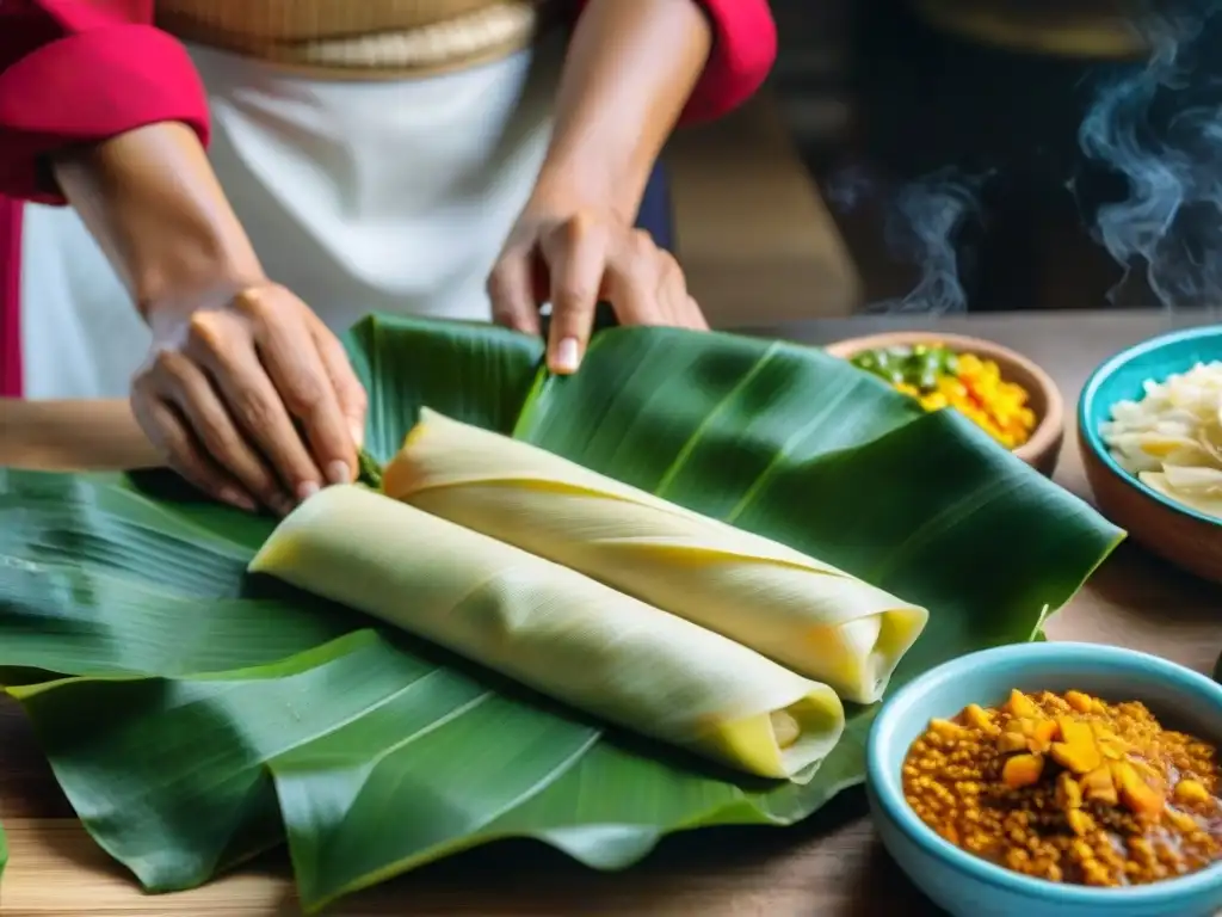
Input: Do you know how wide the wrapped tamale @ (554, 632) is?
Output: 5.5 cm
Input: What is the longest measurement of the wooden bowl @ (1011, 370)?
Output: 13.2 cm
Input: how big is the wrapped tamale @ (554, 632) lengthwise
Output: 26.6 cm
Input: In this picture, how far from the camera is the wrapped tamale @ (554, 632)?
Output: 89.4 cm
